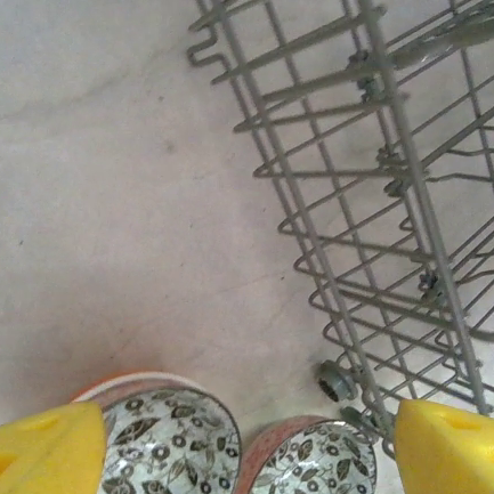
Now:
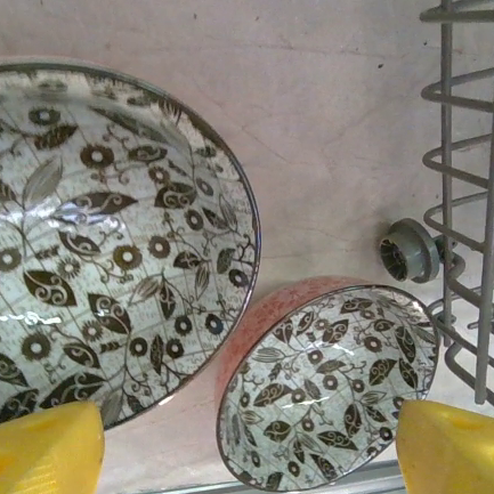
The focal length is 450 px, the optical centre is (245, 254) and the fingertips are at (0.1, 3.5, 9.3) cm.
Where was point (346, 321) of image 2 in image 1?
[310, 439]
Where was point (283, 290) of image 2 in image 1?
[261, 439]
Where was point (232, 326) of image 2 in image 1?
[235, 481]
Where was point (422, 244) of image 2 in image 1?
[341, 376]
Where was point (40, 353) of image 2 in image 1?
out of view
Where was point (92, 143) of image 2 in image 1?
[131, 398]
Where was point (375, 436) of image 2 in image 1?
out of view
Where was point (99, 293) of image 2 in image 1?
[148, 480]
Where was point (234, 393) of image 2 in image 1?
out of view
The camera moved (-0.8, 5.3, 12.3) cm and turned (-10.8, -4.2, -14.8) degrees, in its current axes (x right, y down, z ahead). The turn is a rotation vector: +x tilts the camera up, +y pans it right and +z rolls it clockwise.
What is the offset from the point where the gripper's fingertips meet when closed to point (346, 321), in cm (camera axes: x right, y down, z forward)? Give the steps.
Same point in image 1: (310, 439)
Lens distortion: small
Corrected for the turn = (310, 439) rotated by (10.8, 4.2, 14.8) degrees = (302, 362)
Disparity in x = 302 − 346 = -44 px
Pixels from centre = 302 − 245 = 57 px
Depth = (focal length × move right − pixels from centre × move ahead) / disparity = (450 × (-0.8) − 57 × 12.3) / (-44) = (-360 − 701.1) / (-44) = -1061.1 / (-44) = 24.1 cm
Right of the camera = (x − centre x) × depth / focal length = (346 − 245) × 24.1 / 450 = 5.4 cm
Down from the camera = (y − centre y) × depth / focal length = (321 − 254) × 24.1 / 450 = 3.6 cm
From the fingertips = (right, down, depth) − fingertips = (5.4, 3.6, 24.1) − (0.1, 3.5, 9.3) = (5.3, 0.1, 14.8) cm
Between the fingers? no
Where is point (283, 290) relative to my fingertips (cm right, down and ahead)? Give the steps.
Same point in image 1: (261, 439)
Lens distortion: small
Corrected for the turn = (261, 439) rotated by (10.8, 4.2, 14.8) degrees = (257, 349)
Disparity in y = 349 − 290 = 59 px
Pixels from centre = 349 − 254 = 95 px
Depth = (focal length × move down − pixels from centre × move ahead) / disparity = (450 × 5.3 − 95 × 12.3) / 59 = (2385 − 1168.5) / 59 = 1216.5 / 59 = 20.6 cm
Right of the camera = (x − centre x) × depth / focal length = (283 − 245) × 20.6 / 450 = 1.7 cm
Down from the camera = (y − centre y) × depth / focal length = (290 − 254) × 20.6 / 450 = 1.6 cm
From the fingertips = (right, down, depth) − fingertips = (1.7, 1.6, 20.6) − (0.1, 3.5, 9.3) = (1.6, -1.9, 11.3) cm
Between the fingers? no
